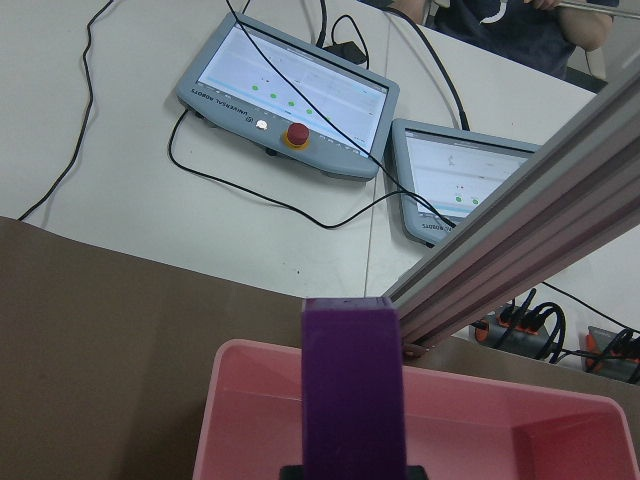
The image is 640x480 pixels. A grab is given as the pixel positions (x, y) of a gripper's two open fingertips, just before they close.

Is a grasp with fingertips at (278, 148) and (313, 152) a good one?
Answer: No

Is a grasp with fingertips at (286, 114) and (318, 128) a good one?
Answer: No

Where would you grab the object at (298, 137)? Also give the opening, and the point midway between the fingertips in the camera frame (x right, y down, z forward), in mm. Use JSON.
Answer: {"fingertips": [[279, 131], [313, 145]], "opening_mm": 50, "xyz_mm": [-33, -143, 638]}

